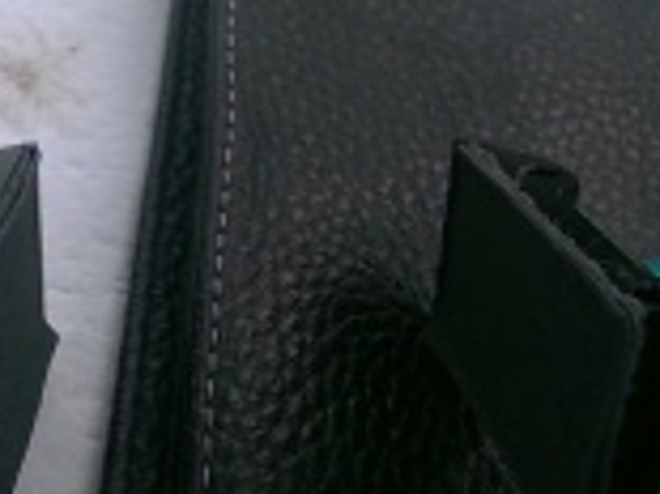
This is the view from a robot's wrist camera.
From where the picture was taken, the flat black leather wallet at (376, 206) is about 0.105 m away.
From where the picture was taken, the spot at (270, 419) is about 0.104 m away.
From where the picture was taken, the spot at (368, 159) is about 0.109 m away.
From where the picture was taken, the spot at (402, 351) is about 0.099 m away.
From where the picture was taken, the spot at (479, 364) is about 0.093 m away.
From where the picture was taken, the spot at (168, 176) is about 0.119 m away.
